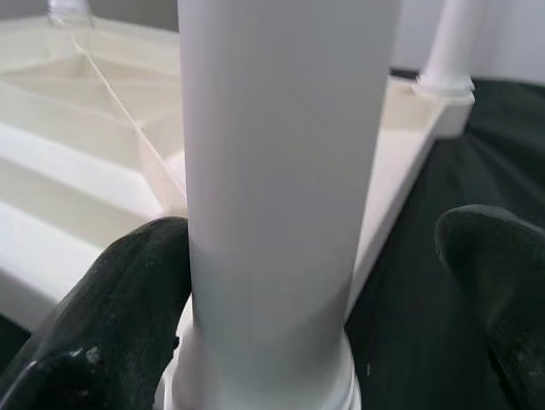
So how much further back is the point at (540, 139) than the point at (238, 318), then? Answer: 27.9 cm
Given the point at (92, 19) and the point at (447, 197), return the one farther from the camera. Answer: the point at (92, 19)
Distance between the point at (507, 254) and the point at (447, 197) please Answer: 21.1 cm
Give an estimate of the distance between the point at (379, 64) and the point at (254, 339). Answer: 5.5 cm
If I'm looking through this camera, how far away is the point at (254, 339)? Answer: 8.3 cm
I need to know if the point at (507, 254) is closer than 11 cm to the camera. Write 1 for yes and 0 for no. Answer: 1
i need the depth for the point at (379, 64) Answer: 6.7 cm
